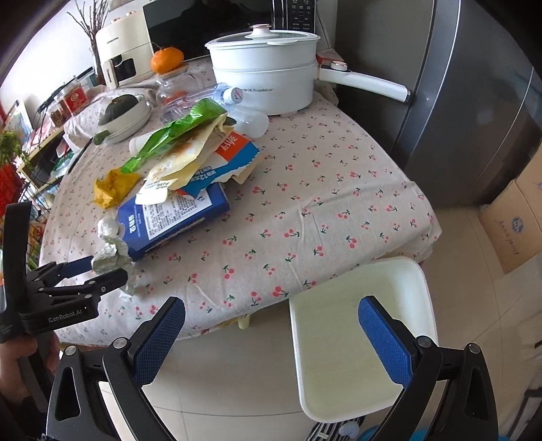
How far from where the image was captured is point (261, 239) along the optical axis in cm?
25.2

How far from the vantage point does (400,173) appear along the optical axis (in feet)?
0.962

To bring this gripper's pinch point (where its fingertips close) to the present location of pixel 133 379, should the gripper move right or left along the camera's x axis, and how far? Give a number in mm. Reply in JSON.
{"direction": "left", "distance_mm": 47}

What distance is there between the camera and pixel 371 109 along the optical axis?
0.484m

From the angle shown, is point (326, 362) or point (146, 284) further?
point (326, 362)

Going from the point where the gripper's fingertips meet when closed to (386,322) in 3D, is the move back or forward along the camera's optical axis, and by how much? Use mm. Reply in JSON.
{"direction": "back", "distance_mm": 51}

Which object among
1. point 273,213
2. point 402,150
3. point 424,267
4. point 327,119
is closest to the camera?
point 273,213

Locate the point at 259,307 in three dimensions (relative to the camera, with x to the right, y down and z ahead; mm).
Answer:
(-14, 77, 225)

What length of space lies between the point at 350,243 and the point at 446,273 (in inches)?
22.46

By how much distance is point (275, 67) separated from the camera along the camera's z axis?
27.2 cm

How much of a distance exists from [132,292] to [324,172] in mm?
310

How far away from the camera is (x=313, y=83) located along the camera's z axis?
34.4 cm

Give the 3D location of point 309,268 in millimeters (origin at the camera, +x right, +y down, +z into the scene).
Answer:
(41, 34, 230)

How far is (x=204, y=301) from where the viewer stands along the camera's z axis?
216mm

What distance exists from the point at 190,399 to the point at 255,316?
0.300 m

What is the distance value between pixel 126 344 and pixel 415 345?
0.383ft

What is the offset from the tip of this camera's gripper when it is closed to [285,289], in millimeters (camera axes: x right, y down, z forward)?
(13, 19, 93)

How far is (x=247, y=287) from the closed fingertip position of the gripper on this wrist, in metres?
0.099

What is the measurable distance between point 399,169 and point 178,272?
1.239ft

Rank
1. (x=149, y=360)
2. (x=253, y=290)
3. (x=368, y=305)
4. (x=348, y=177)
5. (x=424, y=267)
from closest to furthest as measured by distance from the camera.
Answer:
(x=149, y=360) < (x=368, y=305) < (x=253, y=290) < (x=348, y=177) < (x=424, y=267)

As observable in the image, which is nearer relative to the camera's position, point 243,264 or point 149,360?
point 149,360

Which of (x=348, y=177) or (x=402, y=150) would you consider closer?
(x=348, y=177)

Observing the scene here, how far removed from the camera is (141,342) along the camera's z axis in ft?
0.211

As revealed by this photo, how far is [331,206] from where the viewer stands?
267mm

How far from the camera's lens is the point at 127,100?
0.347 metres

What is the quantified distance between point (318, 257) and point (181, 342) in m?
0.451

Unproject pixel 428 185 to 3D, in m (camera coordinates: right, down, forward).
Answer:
(0.459, -0.156, 0.474)
